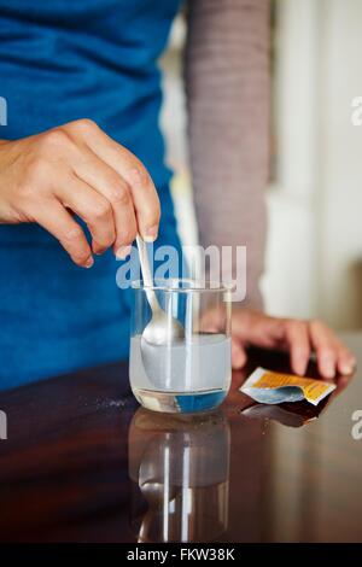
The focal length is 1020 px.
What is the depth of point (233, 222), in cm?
113.7
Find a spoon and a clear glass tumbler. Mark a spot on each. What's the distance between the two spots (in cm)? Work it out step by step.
Spoon: at (159, 316), depth ≈ 72.0 cm
Clear glass tumbler: at (187, 355), depth ≈ 70.5 cm
Gap across the image ≈ 3.3 cm
Depth gap = 72.0 - 70.5 = 1.5 cm
Straight-line distance = √(gap across the image² + depth gap²) = √(3.3² + 1.5²) = 3.6 cm
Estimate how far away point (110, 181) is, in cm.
69.5
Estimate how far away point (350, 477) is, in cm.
60.8
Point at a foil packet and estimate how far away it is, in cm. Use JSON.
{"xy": [285, 387], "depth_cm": 78.4}
